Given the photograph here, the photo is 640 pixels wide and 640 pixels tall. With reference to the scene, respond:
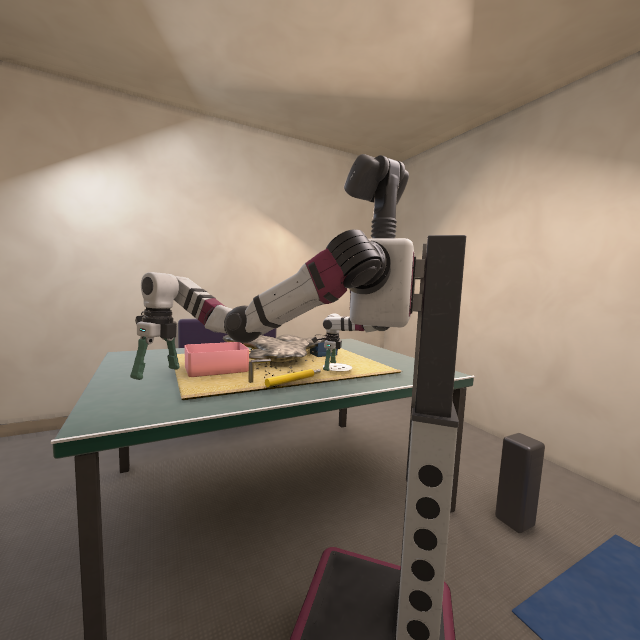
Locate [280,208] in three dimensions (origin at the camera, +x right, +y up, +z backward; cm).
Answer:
(-37.9, 107.1, -304.6)

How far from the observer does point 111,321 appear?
8.270 ft

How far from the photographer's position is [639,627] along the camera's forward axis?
3.709 feet

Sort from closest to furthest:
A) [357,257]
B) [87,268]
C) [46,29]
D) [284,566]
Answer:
[357,257] → [284,566] → [46,29] → [87,268]

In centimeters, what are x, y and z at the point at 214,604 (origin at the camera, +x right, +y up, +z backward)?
(-38.7, -104.3, -116.3)

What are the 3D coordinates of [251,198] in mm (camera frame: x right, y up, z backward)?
(-628, 1114, -2909)

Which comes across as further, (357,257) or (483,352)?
(483,352)

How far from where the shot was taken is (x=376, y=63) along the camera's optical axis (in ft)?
6.453

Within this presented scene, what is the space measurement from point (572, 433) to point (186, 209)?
3.321 meters

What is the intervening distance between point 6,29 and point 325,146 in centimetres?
230.0

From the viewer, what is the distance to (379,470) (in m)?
2.045

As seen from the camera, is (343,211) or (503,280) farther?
(343,211)

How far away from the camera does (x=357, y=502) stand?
1737 millimetres

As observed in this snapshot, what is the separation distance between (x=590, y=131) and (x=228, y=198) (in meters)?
2.646

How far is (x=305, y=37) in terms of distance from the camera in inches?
70.08

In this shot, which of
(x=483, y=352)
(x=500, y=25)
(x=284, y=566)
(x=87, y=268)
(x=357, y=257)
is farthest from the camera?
(x=483, y=352)

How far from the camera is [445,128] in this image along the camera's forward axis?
2.735 meters

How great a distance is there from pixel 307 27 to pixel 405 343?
275.7cm

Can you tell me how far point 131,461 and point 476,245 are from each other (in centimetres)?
305.7

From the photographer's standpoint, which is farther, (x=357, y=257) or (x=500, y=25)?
(x=500, y=25)

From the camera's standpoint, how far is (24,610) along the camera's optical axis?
43.99 inches

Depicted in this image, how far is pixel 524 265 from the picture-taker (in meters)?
2.363

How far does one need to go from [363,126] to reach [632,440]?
9.603ft
